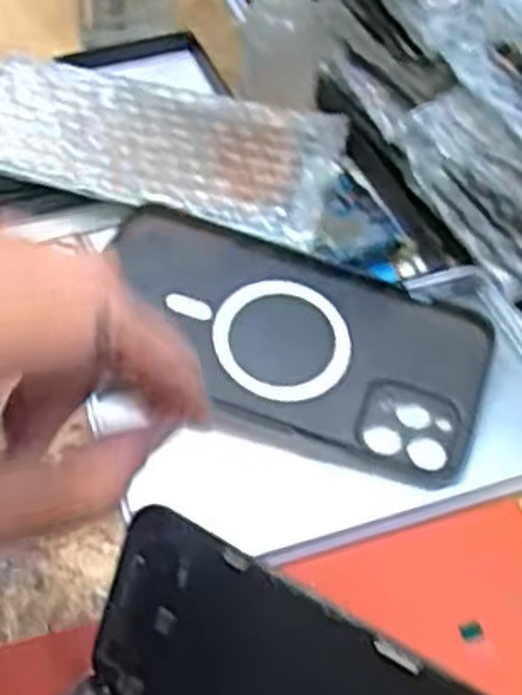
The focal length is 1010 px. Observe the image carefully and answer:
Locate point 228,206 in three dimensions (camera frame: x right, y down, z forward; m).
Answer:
(-0.015, -0.061, 0.442)

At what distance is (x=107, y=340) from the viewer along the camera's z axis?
21.7cm

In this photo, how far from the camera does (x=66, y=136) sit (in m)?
0.468

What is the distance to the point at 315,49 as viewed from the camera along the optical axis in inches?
19.42

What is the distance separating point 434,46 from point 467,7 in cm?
1.8

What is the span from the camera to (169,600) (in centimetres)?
30.2

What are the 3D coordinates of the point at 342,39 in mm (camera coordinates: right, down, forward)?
(37, -145, 484)

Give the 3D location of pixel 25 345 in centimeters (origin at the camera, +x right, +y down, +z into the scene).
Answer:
(-4.9, 0.0, 20.8)

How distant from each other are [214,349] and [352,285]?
6.6 centimetres

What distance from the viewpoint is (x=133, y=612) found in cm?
31.1

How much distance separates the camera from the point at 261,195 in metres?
0.452

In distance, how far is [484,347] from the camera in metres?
0.421

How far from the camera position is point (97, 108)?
0.481 m

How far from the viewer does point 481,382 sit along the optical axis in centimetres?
41.5

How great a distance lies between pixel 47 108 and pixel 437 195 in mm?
186
